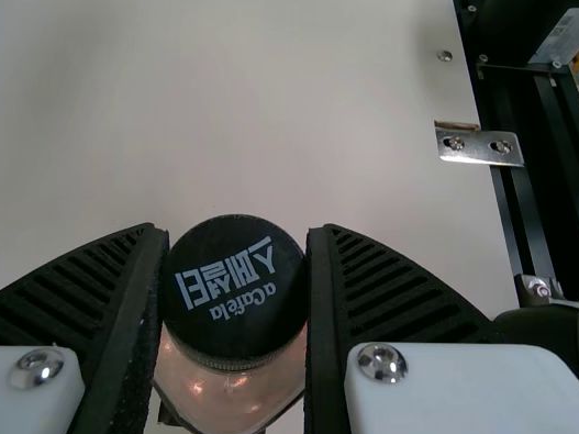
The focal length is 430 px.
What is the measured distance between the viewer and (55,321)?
0.083 meters

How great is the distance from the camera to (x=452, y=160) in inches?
13.69

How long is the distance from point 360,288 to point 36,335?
6.7 cm

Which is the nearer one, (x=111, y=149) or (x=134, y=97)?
(x=111, y=149)

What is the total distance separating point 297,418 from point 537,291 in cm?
18.6

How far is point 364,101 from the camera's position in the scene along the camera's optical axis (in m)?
0.365

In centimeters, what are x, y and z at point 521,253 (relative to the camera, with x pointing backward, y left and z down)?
(-33.5, -17.6, 2.7)

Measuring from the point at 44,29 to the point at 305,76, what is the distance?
23.7cm

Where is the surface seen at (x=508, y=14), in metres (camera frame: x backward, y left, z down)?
(-0.379, -0.194, -0.180)

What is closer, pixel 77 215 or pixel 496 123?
pixel 77 215

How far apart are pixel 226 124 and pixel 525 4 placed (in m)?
0.274

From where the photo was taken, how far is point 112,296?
92 millimetres

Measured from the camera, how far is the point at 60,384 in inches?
2.52

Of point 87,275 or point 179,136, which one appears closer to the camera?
point 87,275

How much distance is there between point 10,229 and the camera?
279mm

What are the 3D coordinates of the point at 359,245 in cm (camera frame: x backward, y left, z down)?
(-11.3, -1.8, 0.7)

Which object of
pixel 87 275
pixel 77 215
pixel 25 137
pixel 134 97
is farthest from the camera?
pixel 134 97

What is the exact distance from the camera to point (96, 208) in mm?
294

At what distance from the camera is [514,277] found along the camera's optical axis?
1.042ft

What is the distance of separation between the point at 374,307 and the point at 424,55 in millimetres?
366

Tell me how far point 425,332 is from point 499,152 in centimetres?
31.9

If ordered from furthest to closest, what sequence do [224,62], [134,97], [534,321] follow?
[224,62], [134,97], [534,321]

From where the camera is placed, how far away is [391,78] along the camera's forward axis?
14.97 inches
